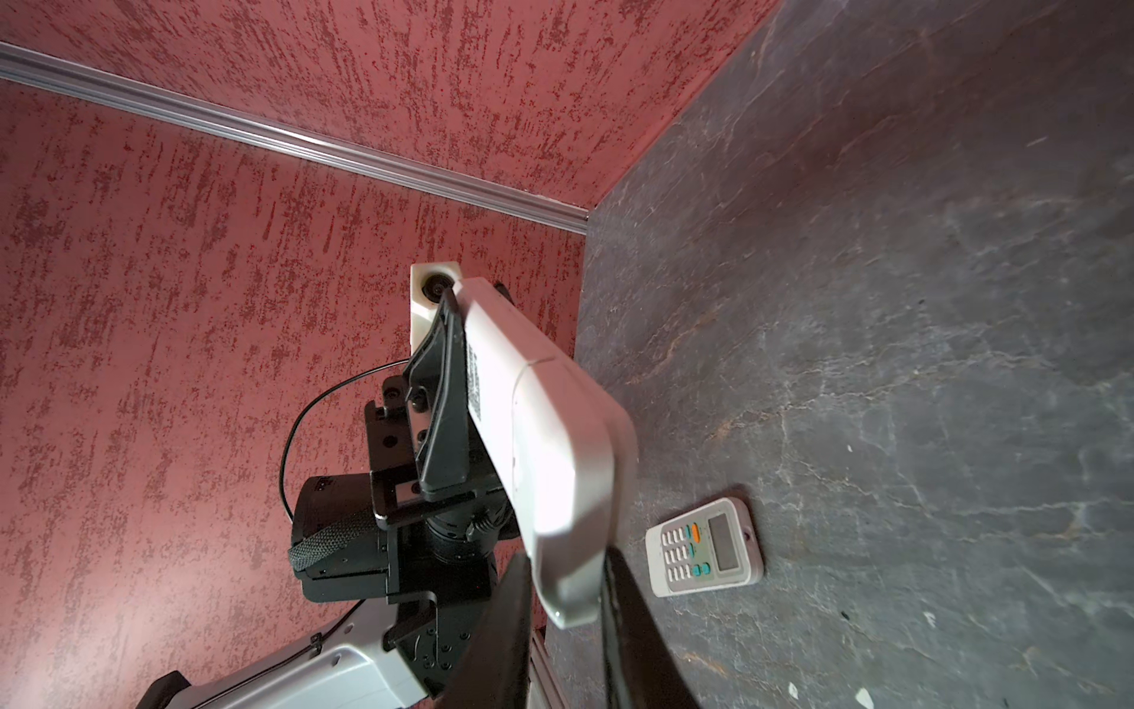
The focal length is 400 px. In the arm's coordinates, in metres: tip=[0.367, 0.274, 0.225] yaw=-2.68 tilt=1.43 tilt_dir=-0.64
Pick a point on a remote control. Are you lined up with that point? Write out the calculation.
Remote control: pixel (539, 430)
Where the gripper would land if lowered vertically: (555, 572)
Error right in the image ≈ 0.019 m (as if seen from straight overhead; perspective puts the point's pixel left of the landing spot)
Error up in the image ≈ 0.025 m
Image right, in the arm's axes = (cos(yaw), sin(yaw)) = (cos(-2.68), sin(-2.68)) = (-0.895, -0.445)
Image up, in the arm's axes = (-sin(yaw), cos(yaw)) = (0.445, -0.895)
Move = error right × image right + error up × image up = 0.019 × (-0.895, -0.445) + 0.025 × (0.445, -0.895) = (-0.006, -0.031) m
Goal = tip + move = (0.367, 0.274) + (-0.006, -0.031) = (0.361, 0.243) m
Length of the move = √((-0.006)² + (-0.031)²) = 0.032 m
Lined up (within 0.02 m)? 0.032 ≥ 0.02, so no
